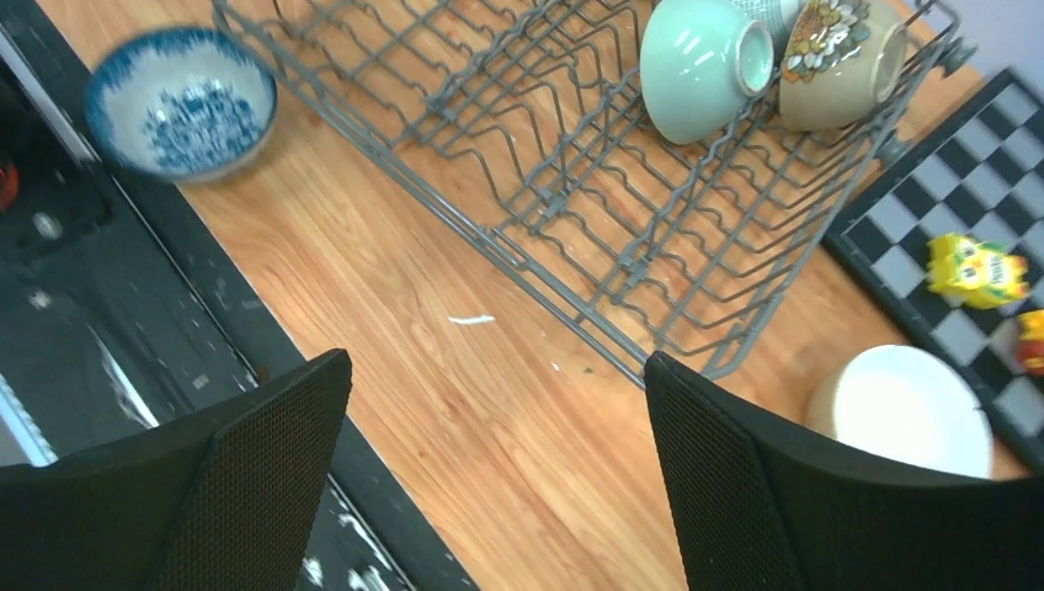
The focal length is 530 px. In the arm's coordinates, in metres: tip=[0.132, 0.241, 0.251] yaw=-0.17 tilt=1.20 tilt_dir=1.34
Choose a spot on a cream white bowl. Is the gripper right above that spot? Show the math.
Cream white bowl: at (893, 405)
Going straight down, the gripper lands at: (458, 427)
Gap right in the picture ≈ 0.323 m
Gap up in the picture ≈ 0.017 m
Picture right, in the arm's axes = (cos(yaw), sin(yaw)) = (cos(-0.17), sin(-0.17)) = (0.986, -0.169)
Picture up, in the arm's axes = (-sin(yaw), cos(yaw)) = (0.169, 0.986)
Move = gap right · picture right + gap up · picture up = 0.323 · (0.986, -0.169) + 0.017 · (0.169, 0.986) = (0.321, -0.038) m
New position = tip + move = (0.132, 0.241) + (0.321, -0.038) = (0.453, 0.203) m
Distance to move = √(0.321² + (-0.038)²) = 0.323 m
Lined up (within 0.02 m)? 0.323 ≥ 0.02, so no
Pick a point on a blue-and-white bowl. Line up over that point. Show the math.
Blue-and-white bowl: at (182, 99)
Going straight down, the gripper lands at: (458, 427)
Gap right in the picture ≈ -0.216 m
Gap up in the picture ≈ 0.235 m
Picture right, in the arm's axes = (cos(yaw), sin(yaw)) = (cos(-0.17), sin(-0.17)) = (0.986, -0.169)
Picture up, in the arm's axes = (-sin(yaw), cos(yaw)) = (0.169, 0.986)
Move = gap right · picture right + gap up · picture up = -0.216 · (0.986, -0.169) + 0.235 · (0.169, 0.986) = (-0.173, 0.268) m
New position = tip + move = (0.132, 0.241) + (-0.173, 0.268) = (-0.041, 0.509) m
Distance to move = √((-0.173)² + 0.268²) = 0.319 m
Lined up before the move (within 0.02 m)? 0.319 ≥ 0.02, so no
